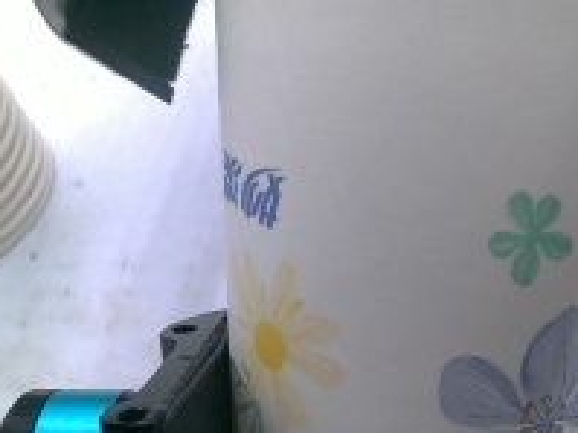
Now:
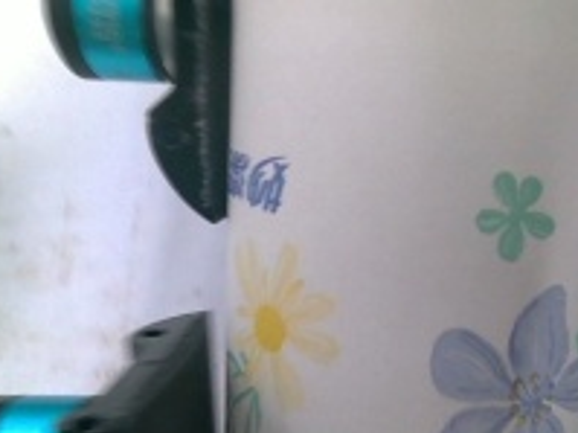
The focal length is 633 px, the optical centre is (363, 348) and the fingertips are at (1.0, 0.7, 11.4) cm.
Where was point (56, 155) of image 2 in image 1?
[122, 211]
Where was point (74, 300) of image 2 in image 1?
[116, 349]
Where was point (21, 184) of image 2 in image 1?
[85, 234]
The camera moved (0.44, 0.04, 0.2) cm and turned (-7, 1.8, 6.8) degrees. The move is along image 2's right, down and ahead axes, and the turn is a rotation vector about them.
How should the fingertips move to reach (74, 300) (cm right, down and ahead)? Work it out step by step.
Match in image 1: (116, 349)
Lens distortion: small, but there's too little parallax to triangulate reliably
Depth ≈ 19.2 cm
Right of the camera = (x − centre x) × depth ÷ focal length = (74 − 363) × 19.2 ÷ 633 = -8.8 cm
Down from the camera = (y − centre y) × depth ÷ focal length = (300 − 348) × 19.2 ÷ 633 = -1.5 cm
From the fingertips = (right, down, depth) − fingertips = (-8.8, -1.5, 19.2) − (1.0, 0.7, 11.4) = (-9.8, -2.2, 7.8) cm
Between the fingers? no
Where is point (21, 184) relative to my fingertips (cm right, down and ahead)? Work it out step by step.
Match in image 1: (85, 234)
Lens distortion: small, but there's too little parallax to triangulate reliably
Depth ≈ 20.7 cm
Right of the camera = (x − centre x) × depth ÷ focal length = (21 − 363) × 20.7 ÷ 633 = -11.2 cm
Down from the camera = (y − centre y) × depth ÷ focal length = (184 − 348) × 20.7 ÷ 633 = -5.4 cm
From the fingertips = (right, down, depth) − fingertips = (-11.2, -5.4, 20.7) − (1.0, 0.7, 11.4) = (-12.2, -6.1, 9.3) cm
Between the fingers? no
